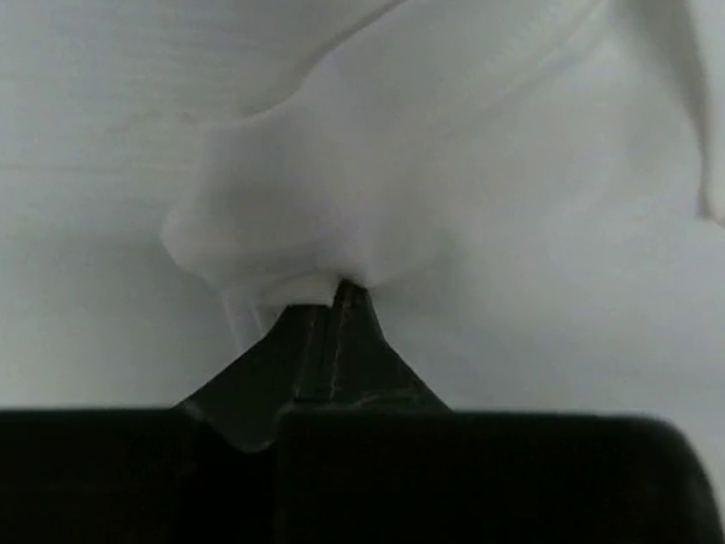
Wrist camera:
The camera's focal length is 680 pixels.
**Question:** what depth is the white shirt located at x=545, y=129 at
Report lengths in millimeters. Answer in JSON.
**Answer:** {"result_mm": 131}

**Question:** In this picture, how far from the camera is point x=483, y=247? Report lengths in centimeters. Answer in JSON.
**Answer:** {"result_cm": 14.3}

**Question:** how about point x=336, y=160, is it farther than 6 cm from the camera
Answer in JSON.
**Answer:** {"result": true}

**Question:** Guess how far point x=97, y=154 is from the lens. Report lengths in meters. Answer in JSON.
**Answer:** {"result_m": 0.131}

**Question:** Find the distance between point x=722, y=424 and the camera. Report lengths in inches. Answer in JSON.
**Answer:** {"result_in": 6.9}

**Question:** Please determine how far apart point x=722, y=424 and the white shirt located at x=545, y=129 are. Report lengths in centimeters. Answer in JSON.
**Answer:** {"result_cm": 9.9}

